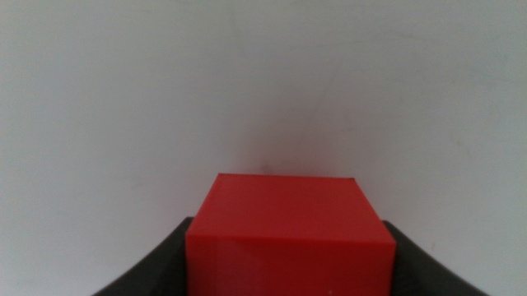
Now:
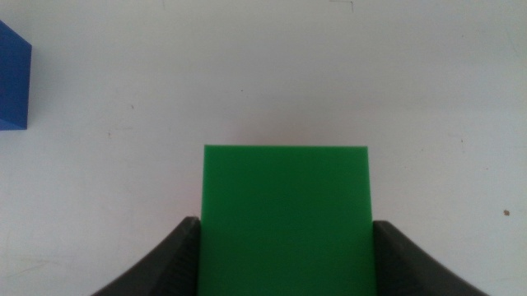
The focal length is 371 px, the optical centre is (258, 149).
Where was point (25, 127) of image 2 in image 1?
out of view
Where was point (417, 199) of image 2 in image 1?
[89, 241]
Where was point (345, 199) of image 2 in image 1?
moved
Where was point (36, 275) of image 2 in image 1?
out of view
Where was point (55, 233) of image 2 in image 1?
out of view
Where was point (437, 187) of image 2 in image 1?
[118, 229]
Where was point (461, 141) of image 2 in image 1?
[159, 169]
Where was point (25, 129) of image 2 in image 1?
out of view
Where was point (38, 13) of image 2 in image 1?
out of view
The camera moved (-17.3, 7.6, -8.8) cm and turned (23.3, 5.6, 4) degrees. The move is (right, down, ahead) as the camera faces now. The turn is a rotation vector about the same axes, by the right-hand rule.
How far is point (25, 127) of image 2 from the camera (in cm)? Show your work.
Same point in image 1: out of view, so can't triangulate
Depth ≈ 20.5 cm
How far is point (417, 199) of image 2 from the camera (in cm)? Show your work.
Same point in image 1: (89, 241)
Lens distortion: small
Without the rotation = (89, 241) rotated by (-23.3, -5.6, -4) degrees = (11, 462)
Disparity in x = 11 − 417 = -406 px
Pixels from centre = 11 − 258 = -247 px
Depth = (focal length × move right − pixels from centre × move ahead) / disparity = (371 × (-17.3) − (-247) × (-8.8)) / (-406) = (-6418.3 − 2173.6) / (-406) = -8591.9 / (-406) = 21.2 cm
